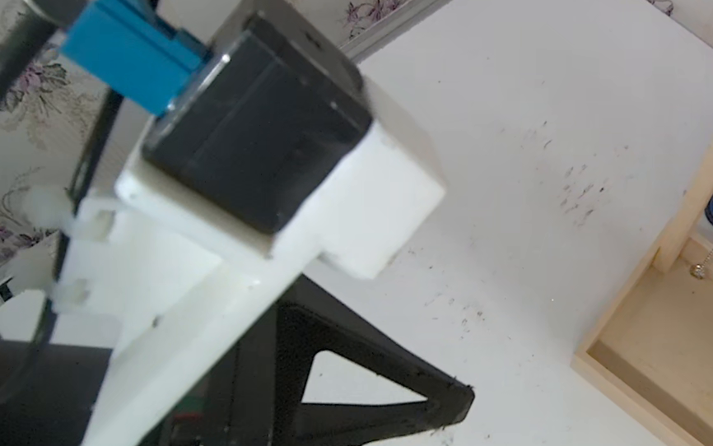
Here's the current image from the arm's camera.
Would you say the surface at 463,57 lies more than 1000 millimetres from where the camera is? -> No
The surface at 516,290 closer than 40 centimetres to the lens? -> No
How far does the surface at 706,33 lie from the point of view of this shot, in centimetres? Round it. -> Approx. 56 centimetres
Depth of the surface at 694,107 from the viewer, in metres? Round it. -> Approx. 0.52 metres
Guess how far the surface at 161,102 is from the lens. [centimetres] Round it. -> Approx. 11 centimetres
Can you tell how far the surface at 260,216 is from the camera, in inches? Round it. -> Approx. 4 inches
